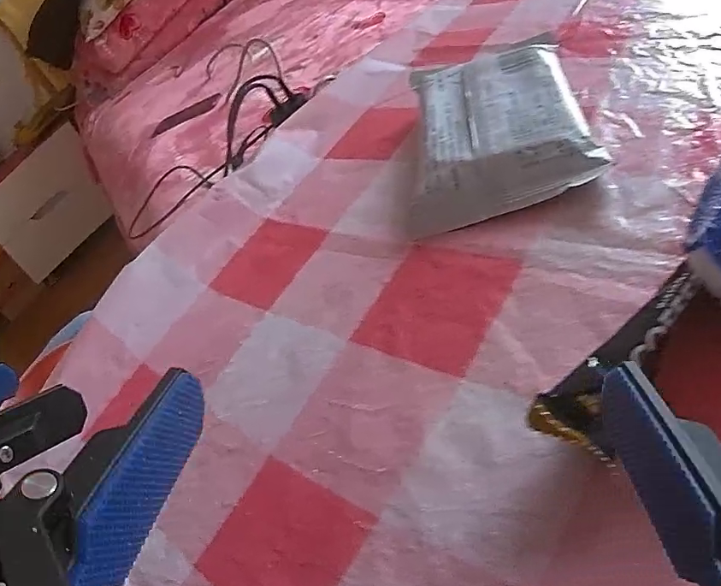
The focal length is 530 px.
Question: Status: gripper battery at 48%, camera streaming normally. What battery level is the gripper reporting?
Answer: The gripper's battery is at 48%.

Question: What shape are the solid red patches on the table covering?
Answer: Roughly square or rectangular

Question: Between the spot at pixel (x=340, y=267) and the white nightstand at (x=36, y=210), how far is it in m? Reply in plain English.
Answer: The straight-line distance between the white nightstand at (x=36, y=210) and the spot at pixel (x=340, y=267) is 1.850 metres.

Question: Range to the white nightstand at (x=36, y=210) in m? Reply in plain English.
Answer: Relative to the camera, the white nightstand at (x=36, y=210) sits at a depth of 1.653 metres.

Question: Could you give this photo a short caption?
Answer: A blue-padded gripper reaches over a checked table with packets on it.

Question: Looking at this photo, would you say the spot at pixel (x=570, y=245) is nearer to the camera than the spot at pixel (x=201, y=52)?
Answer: yes

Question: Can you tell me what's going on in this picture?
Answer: A gripper with blue-padded jaws is held over a table with a checked cover, where a silvery packet lies near a dark, shiny wrapper, with a pink-covered bed and some black cables in the background.

